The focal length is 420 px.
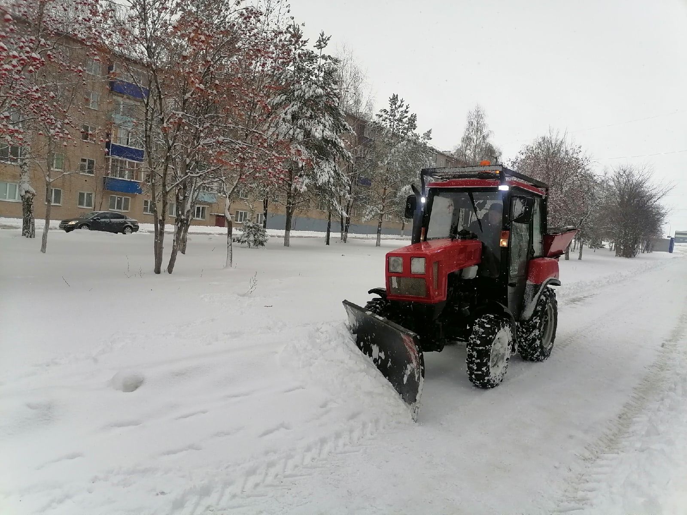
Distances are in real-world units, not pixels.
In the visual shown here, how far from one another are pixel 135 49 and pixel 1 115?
11.4 feet

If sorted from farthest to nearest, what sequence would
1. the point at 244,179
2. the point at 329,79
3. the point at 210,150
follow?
the point at 329,79 → the point at 244,179 → the point at 210,150

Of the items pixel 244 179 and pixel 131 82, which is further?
pixel 244 179

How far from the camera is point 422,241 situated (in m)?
5.50

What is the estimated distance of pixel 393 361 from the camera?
4309 millimetres

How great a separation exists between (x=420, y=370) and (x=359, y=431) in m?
0.76

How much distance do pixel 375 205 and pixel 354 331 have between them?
1008 inches

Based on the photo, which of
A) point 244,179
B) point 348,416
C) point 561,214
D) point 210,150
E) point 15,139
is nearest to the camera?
point 348,416

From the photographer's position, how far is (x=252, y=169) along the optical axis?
9.59 m

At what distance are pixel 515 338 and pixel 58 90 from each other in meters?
10.8

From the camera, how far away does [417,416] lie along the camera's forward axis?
13.0 feet

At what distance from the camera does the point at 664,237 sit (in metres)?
73.6

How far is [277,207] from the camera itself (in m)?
28.8

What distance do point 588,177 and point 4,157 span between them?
32.5 m

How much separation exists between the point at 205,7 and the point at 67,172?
24.3 ft

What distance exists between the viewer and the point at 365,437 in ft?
11.8

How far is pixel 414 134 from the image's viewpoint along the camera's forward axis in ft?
96.4

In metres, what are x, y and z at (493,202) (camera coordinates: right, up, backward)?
(1.83, 0.67, -5.14)

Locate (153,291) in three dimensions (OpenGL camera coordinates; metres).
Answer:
(-3.50, -0.62, -7.76)

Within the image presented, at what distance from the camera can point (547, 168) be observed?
26.5 m

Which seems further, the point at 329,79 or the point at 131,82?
the point at 329,79

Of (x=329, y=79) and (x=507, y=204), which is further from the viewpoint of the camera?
(x=329, y=79)

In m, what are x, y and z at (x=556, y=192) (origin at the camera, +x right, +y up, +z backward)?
(13.11, 4.03, -25.94)
